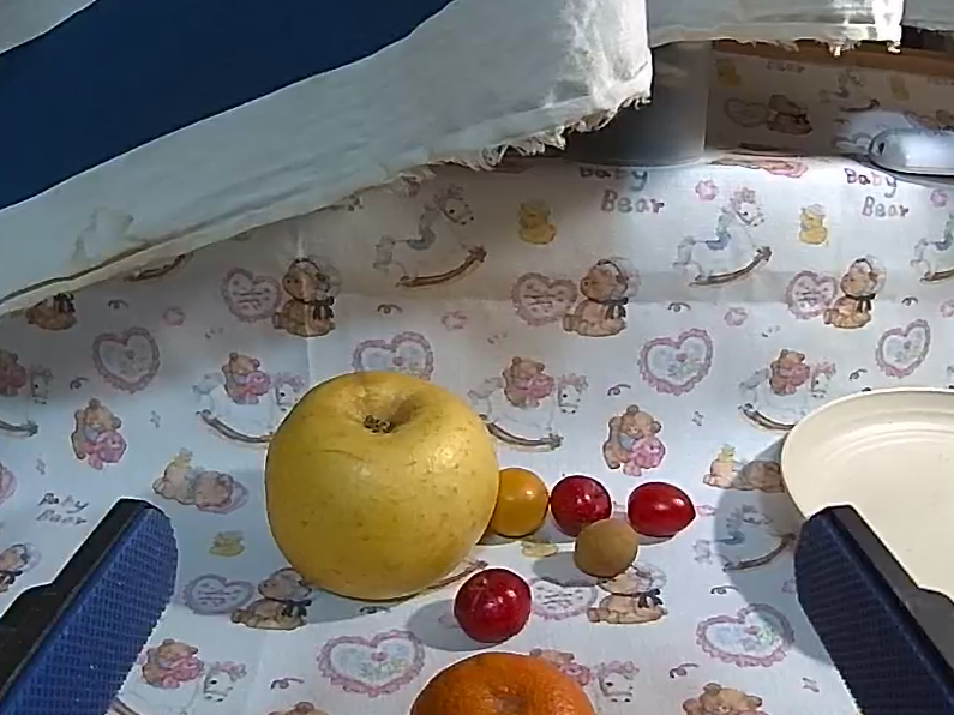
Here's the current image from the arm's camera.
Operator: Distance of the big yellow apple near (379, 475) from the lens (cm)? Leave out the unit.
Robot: 23.5
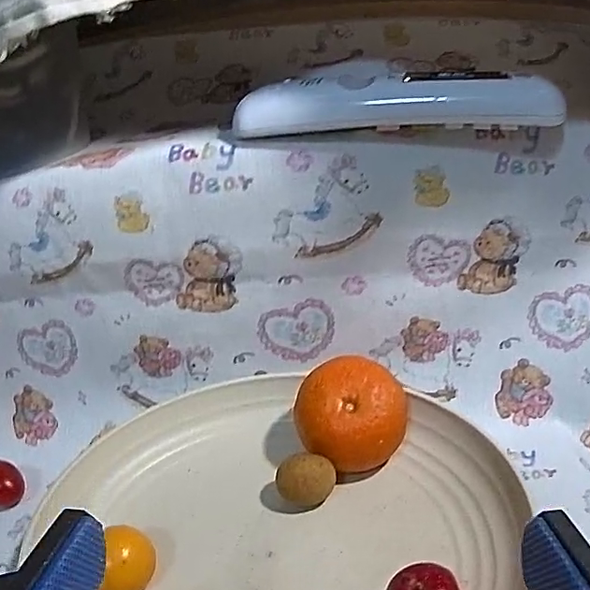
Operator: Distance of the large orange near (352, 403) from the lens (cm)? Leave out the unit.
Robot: 23.8
